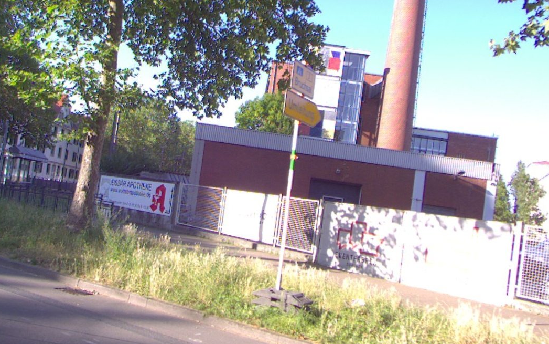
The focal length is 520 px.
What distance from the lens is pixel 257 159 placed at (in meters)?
26.3

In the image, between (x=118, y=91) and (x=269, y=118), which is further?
(x=269, y=118)

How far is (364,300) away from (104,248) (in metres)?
5.20

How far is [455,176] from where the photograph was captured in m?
26.7

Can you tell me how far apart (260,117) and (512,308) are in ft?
132

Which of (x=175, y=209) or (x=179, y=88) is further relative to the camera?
(x=175, y=209)

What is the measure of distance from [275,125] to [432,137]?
70.3 ft

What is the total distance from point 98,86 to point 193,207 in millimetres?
14505

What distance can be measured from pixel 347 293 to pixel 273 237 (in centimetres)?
755

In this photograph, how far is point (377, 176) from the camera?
26587 millimetres

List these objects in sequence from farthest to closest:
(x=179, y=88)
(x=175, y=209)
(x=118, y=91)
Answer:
(x=175, y=209)
(x=179, y=88)
(x=118, y=91)

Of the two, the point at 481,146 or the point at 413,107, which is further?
the point at 481,146

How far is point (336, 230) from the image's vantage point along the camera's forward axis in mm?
14932

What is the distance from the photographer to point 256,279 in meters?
8.75

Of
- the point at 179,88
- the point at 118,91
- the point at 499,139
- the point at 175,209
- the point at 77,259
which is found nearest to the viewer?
the point at 77,259

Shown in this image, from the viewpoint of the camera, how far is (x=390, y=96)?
53.3 m

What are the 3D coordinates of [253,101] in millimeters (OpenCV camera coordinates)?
(-2217, -6866, 53006)

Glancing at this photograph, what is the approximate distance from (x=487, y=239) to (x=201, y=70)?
9.81 m

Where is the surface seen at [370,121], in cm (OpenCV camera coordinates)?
(1081, -554, 6115)

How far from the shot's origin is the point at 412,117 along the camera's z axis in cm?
5372

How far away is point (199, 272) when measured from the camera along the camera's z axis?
8545mm

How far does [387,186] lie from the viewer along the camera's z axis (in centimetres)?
2661

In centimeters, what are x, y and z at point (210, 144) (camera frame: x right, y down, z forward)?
(-327, -134, 2615)
